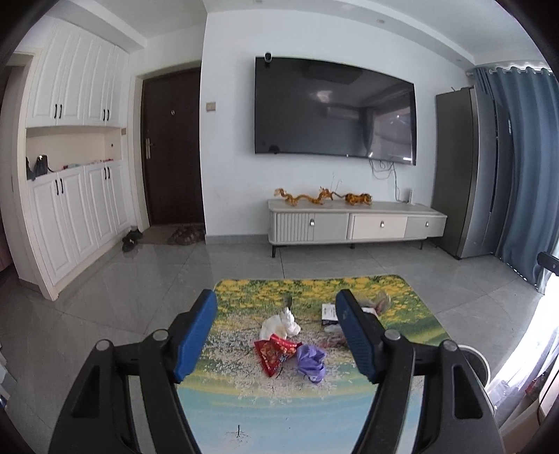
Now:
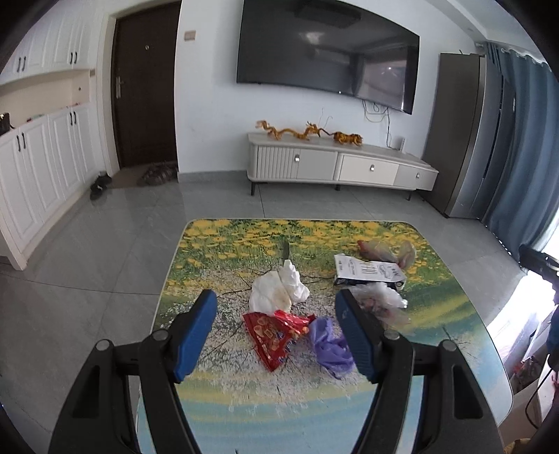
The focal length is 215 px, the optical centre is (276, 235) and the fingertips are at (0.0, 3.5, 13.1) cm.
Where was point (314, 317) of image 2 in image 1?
[301, 344]
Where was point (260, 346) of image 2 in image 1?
[263, 361]
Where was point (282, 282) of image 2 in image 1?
[281, 321]
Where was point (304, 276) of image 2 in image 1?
[300, 319]
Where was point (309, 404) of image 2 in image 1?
[293, 399]
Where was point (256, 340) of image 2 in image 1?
[262, 357]
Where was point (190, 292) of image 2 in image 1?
[219, 328]
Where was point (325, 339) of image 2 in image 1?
[307, 357]
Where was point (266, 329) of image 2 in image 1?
[268, 350]
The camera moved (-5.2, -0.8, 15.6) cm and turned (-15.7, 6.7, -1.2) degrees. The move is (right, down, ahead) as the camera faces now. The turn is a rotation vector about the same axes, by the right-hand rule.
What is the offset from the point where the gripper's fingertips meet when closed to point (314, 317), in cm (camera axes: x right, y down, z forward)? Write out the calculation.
Match in image 1: (301, 344)
Lens distortion: noticeable, but triangulation still works here
With the camera's turn undone = (301, 344) rotated by (15.7, -6.7, 1.2) degrees = (273, 277)
Shift in x = 273 - 314 = -41 px
Pixels from centre = 273 - 276 = -3 px
Depth = (focal length * move right - pixels from centre * move ahead) / shift = (215 * (-5.2) - (-3) * 15.6) / (-41) = (-1118 - (-46.8)) / (-41) = -1071.2 / (-41) = 26.1 cm
Right of the camera: about 4.9 cm
Down from the camera: about 10.6 cm
From the fingertips = (right, down, depth) - fingertips = (4.9, 10.6, 26.1) - (0.0, 3.5, 13.1) = (4.9, 7.1, 13.0) cm
Would closing now pinch that exact spot? no
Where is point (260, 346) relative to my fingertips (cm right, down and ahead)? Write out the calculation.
Match in image 1: (263, 361)
Lens distortion: too large to triangulate
Depth by eye: about 24.4 cm
Right of the camera: about -2.1 cm
Down from the camera: about 14.0 cm
From the fingertips = (right, down, depth) - fingertips = (-2.1, 14.0, 24.4) - (0.0, 3.5, 13.1) = (-2.1, 10.5, 11.3) cm
Would closing now pinch that exact spot? no
